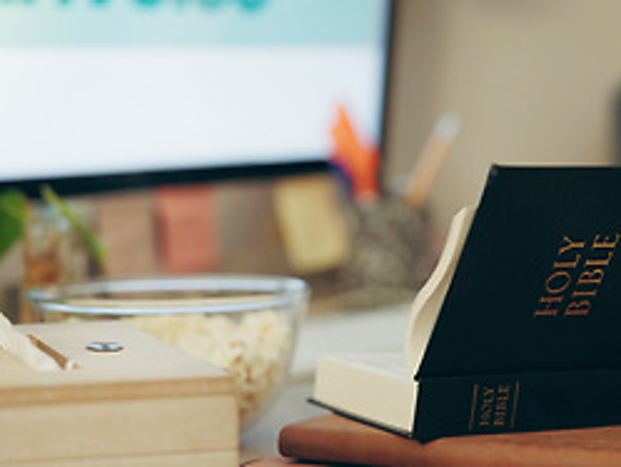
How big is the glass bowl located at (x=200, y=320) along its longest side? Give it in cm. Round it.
14 centimetres.

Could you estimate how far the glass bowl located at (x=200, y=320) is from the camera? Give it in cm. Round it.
100 centimetres.

